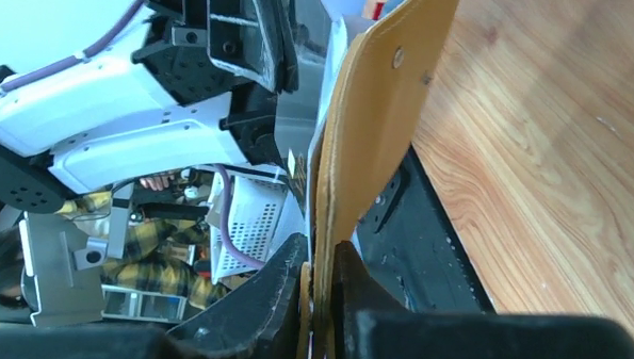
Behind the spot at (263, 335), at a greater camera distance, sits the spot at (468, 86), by 10.4 inches.
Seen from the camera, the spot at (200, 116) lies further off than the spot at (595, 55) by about 7.9 inches.
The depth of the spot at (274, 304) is 3.5 inches.
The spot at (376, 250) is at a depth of 16.9 inches.
